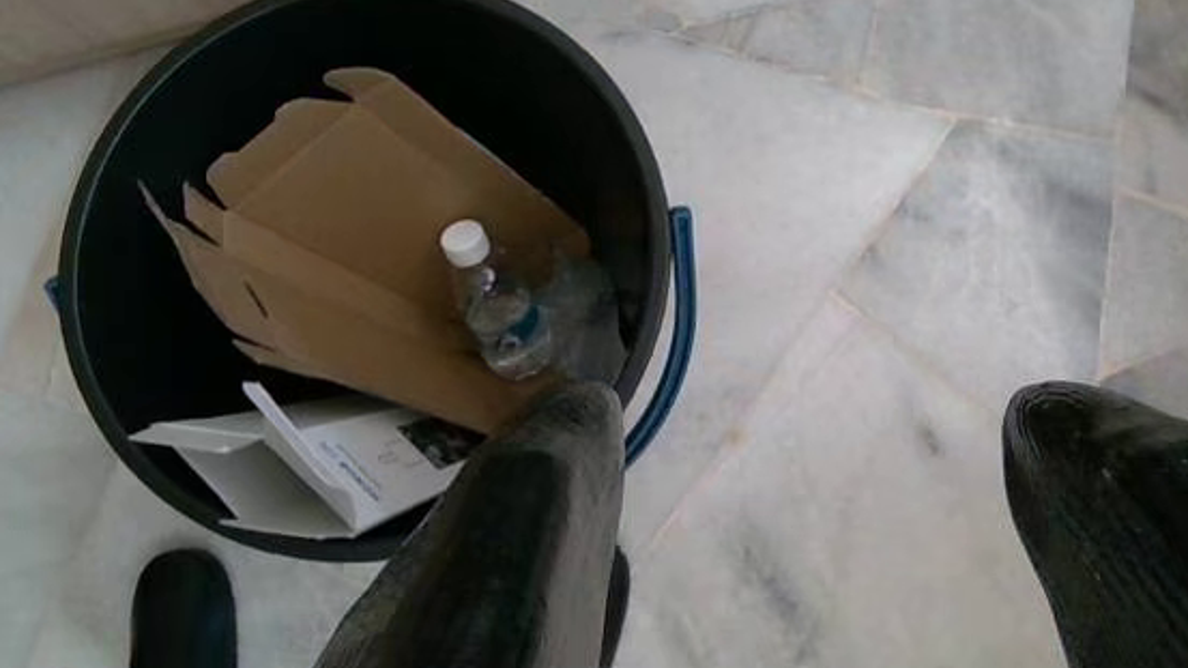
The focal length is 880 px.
So how long's the plastic bottle at (499, 308)? I need it in cm. Format: JSON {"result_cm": 11.3}
Teleop here, how wide is the plastic bottle at (499, 308) so I can set the jaws? I need it in cm. Format: JSON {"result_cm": 4.5}
Estimate the camera's range to the plastic bottle at (499, 308). I need it in cm. Format: JSON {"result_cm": 58.6}
